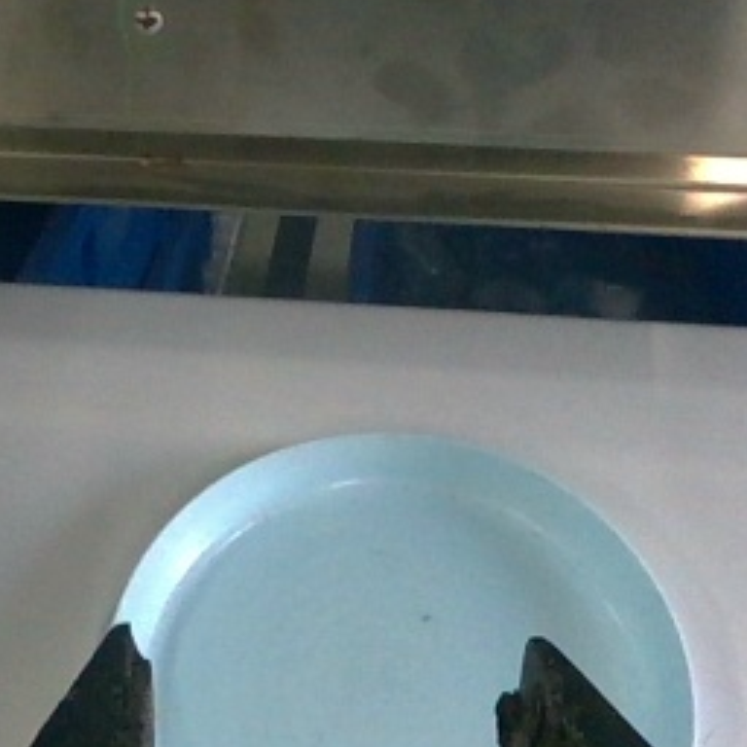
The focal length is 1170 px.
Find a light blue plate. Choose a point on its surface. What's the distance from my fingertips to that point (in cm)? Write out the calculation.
Where the fingertips would meet: pixel (320, 665), depth ≈ 10.1 cm
Light blue plate: pixel (337, 611), depth ≈ 40.3 cm
Ahead = object depth − fingertip depth = 40.3 − 10.1 = 30.2 cm
Right of the fingertips ≈ 3.3 cm
Down from the fingertips ≈ 5.0 cm
Straight-line distance = √(ahead² + right² + down²) = √(30.2² + 3.3² + 5.0²) = 30.8 cm
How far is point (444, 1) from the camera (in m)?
0.356
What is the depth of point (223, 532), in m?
0.423
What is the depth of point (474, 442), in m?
0.455
